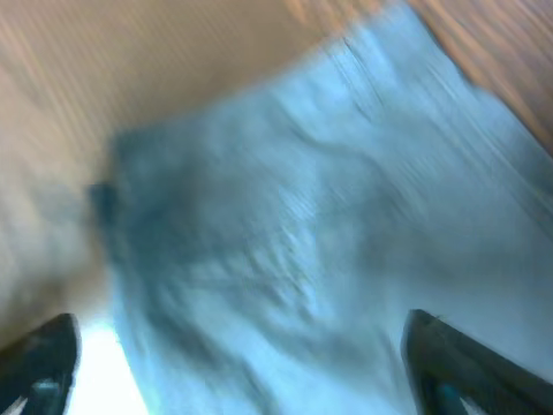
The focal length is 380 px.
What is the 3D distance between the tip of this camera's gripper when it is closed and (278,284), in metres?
0.139

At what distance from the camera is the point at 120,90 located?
0.260 m

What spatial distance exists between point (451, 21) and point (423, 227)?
0.128 metres

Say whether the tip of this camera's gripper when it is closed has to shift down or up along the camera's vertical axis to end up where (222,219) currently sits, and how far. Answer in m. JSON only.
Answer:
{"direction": "up", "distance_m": 0.027}

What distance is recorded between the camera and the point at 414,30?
24.0 cm

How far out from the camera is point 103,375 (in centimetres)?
23.9

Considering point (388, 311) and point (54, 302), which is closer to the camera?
point (388, 311)

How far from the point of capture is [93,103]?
262 millimetres

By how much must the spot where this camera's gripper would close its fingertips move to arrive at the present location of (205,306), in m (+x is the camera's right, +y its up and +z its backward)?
(-0.036, -0.028, -0.141)

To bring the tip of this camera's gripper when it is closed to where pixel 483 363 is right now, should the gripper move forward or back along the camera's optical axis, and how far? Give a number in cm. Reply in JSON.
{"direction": "back", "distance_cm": 2.0}

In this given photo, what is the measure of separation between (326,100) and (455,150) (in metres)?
0.081

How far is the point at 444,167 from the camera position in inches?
9.00

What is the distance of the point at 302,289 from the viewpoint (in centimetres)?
23.0

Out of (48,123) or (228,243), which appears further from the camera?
(48,123)

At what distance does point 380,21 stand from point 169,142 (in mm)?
157

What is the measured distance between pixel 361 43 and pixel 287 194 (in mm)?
107

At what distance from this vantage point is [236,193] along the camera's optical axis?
242 mm

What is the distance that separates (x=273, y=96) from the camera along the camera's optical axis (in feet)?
0.807

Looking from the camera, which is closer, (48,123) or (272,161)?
(272,161)

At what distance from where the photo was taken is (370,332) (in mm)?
223

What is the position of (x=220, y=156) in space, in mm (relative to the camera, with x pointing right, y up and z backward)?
(-37, 34, -246)

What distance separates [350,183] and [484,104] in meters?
0.089

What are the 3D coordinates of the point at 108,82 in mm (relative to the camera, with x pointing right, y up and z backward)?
(-123, 92, -262)

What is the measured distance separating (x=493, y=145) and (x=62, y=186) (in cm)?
28.2

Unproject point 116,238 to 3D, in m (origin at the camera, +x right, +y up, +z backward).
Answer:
(-0.110, -0.021, -0.248)
